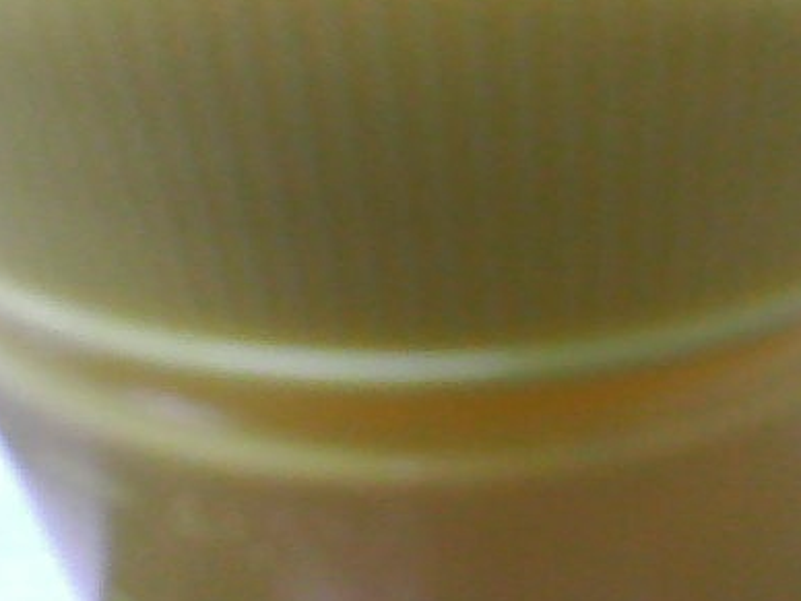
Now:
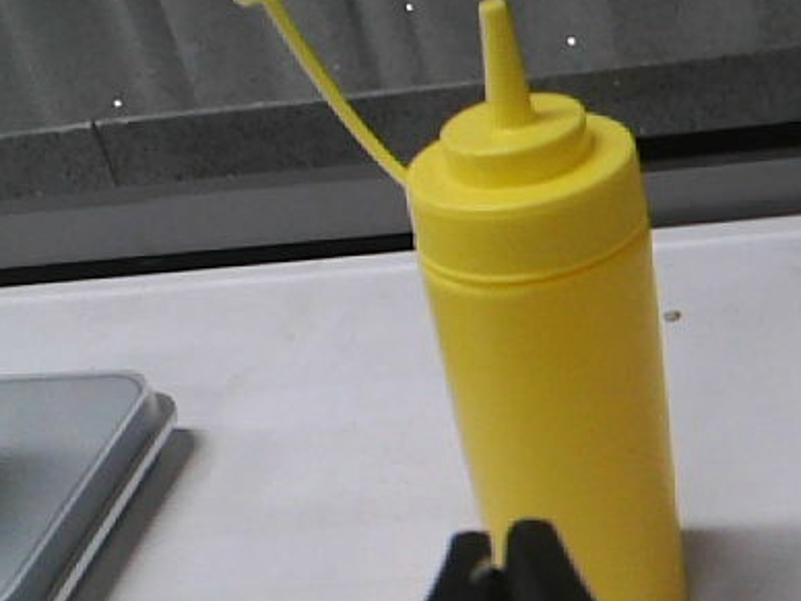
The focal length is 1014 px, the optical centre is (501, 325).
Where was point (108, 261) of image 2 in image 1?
out of view
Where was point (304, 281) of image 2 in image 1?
hidden
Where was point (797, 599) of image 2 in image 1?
out of view
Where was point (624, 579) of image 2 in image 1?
out of view
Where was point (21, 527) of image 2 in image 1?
out of view
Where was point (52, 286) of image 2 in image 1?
out of view
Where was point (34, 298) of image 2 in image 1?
out of view
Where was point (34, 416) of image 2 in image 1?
out of view
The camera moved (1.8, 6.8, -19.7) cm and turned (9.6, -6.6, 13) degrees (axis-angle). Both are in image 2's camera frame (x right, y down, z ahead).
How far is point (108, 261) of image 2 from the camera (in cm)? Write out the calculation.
In image 1: out of view, so can't triangulate
Estimated depth ≈ 64.1 cm
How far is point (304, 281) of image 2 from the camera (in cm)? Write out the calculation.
In image 1: hidden, so can't triangulate
Estimated depth ≈ 57.8 cm
